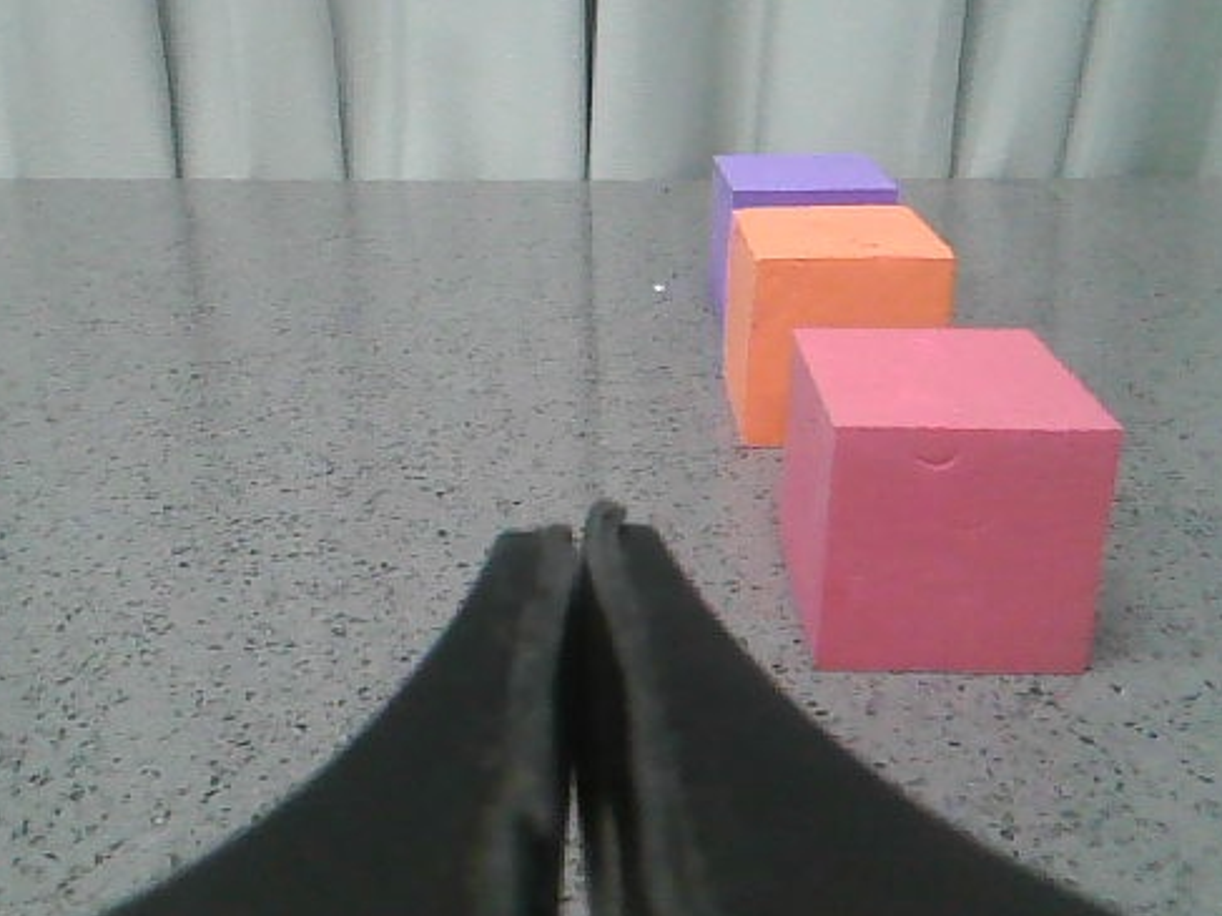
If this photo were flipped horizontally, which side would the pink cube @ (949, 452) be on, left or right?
left
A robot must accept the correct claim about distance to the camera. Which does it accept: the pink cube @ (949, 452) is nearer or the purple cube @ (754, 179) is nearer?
the pink cube is nearer
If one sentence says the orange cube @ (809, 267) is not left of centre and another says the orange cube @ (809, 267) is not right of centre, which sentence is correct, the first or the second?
the first
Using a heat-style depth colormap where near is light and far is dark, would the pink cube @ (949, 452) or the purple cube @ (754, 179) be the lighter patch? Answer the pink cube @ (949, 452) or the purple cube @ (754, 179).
the pink cube
